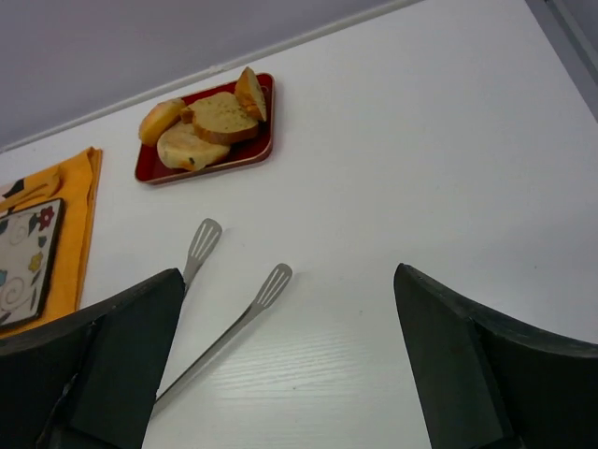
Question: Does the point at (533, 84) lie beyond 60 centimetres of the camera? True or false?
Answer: False

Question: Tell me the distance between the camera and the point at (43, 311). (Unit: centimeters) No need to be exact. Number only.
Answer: 54

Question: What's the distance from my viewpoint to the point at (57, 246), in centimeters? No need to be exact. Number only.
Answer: 59

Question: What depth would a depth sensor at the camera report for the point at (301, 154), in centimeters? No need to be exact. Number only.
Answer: 51

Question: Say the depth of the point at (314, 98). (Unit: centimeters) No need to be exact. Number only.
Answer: 55

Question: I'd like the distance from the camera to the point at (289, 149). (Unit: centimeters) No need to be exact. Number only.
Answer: 52

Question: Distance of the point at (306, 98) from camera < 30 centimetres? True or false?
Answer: False

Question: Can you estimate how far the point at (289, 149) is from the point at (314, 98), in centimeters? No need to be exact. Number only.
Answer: 9

